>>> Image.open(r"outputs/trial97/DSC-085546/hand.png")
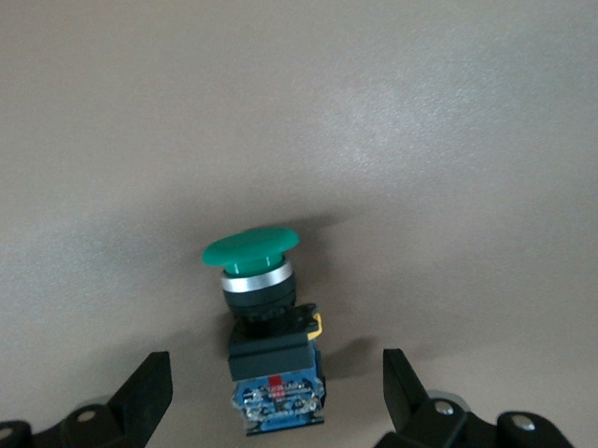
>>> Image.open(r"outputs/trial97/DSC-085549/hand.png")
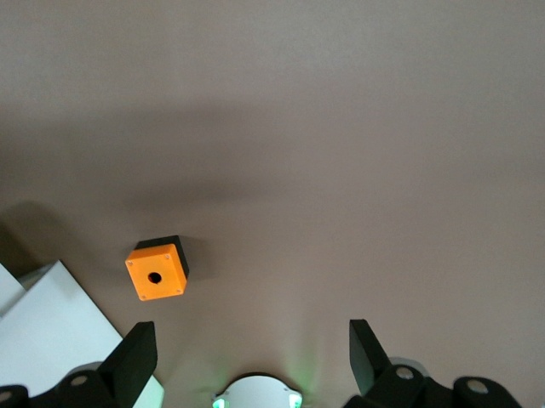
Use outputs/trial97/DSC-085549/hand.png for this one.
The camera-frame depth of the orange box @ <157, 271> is 51.4 cm.
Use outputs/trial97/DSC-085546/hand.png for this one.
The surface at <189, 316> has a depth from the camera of 17.2 cm.
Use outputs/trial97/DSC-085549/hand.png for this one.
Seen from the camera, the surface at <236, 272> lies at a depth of 59.7 cm.
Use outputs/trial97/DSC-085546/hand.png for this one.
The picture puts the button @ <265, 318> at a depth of 14.6 cm.
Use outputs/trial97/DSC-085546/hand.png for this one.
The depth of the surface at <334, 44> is 15.4 cm.
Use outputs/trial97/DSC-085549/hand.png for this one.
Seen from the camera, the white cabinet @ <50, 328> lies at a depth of 48.4 cm.
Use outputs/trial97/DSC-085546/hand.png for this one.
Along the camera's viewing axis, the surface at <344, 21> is 15.3 cm out.
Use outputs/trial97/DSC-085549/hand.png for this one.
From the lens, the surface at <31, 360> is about 43.4 cm away.
